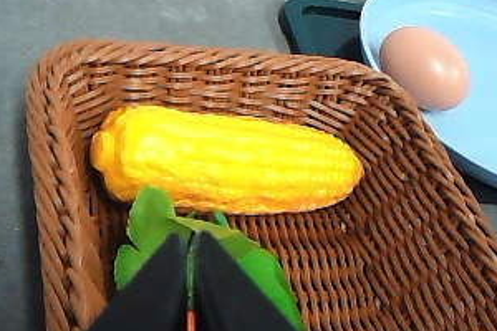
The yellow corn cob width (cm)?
4.2 cm
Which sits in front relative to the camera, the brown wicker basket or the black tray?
The brown wicker basket
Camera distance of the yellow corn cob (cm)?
32.8 cm
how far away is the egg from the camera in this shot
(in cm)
46.1 cm
